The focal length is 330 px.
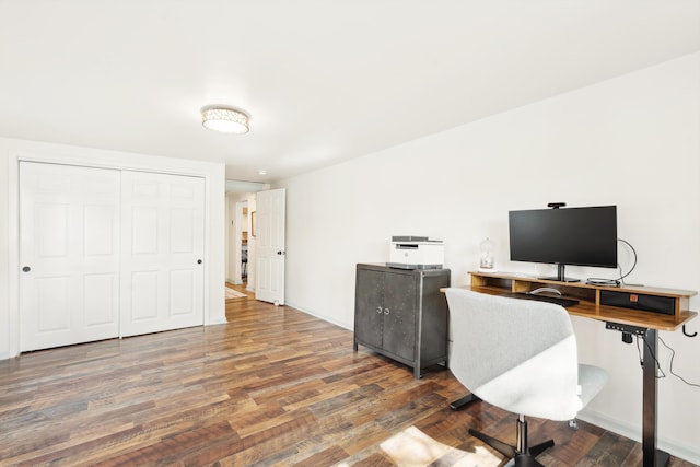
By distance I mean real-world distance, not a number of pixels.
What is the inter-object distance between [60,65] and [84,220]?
95.5 inches

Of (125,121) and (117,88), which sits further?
(125,121)

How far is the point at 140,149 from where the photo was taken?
3848 millimetres

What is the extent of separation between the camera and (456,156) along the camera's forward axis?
10.2 ft

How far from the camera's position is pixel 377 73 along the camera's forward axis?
205cm

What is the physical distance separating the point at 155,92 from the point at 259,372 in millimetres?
2401

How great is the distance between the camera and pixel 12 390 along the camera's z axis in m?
2.63

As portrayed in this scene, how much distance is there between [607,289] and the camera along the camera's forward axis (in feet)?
6.40

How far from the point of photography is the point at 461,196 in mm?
3076

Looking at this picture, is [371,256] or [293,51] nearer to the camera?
[293,51]

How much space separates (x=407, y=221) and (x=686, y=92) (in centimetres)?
226

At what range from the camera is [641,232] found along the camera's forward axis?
2029 millimetres

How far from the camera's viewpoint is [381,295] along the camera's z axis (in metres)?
3.30

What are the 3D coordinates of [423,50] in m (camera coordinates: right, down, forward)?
(0.40, -0.99, 1.81)

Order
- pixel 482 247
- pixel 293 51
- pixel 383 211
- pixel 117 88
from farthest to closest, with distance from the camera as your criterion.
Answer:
1. pixel 383 211
2. pixel 482 247
3. pixel 117 88
4. pixel 293 51

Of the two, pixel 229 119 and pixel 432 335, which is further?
pixel 432 335

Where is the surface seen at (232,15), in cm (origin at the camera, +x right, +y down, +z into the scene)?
(-54, -99, 152)

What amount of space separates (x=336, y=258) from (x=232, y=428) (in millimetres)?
2753

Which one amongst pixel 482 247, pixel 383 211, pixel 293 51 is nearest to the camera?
pixel 293 51

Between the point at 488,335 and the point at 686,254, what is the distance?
1.29 metres

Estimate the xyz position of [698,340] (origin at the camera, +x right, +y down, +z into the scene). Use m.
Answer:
(1.95, 0.60, 1.86)

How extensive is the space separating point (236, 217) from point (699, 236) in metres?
7.78

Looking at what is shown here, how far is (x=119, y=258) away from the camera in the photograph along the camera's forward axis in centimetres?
399
